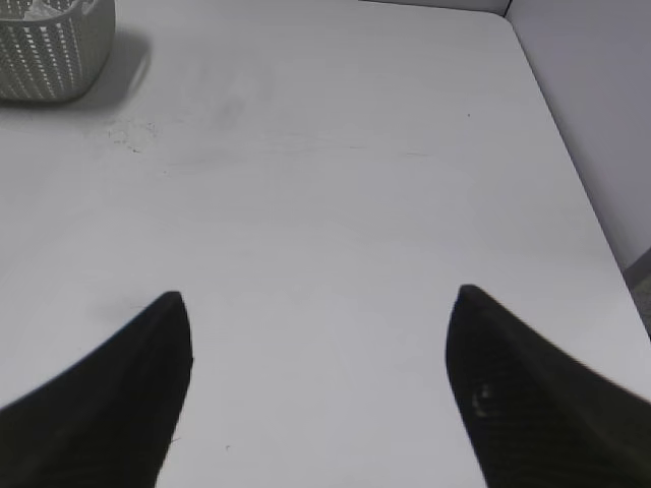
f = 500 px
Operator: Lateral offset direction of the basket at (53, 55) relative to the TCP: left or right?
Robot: left
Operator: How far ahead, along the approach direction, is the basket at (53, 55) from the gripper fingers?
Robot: Looks like 333 millimeters.
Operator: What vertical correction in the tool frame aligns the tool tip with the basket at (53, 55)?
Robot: Move the gripper 30 millimeters up.
